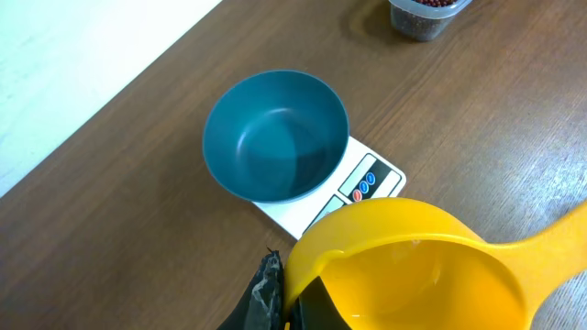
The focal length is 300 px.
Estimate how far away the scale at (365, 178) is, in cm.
39.2
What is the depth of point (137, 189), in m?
0.450
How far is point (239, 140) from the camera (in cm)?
39.6
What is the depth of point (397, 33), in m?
0.498
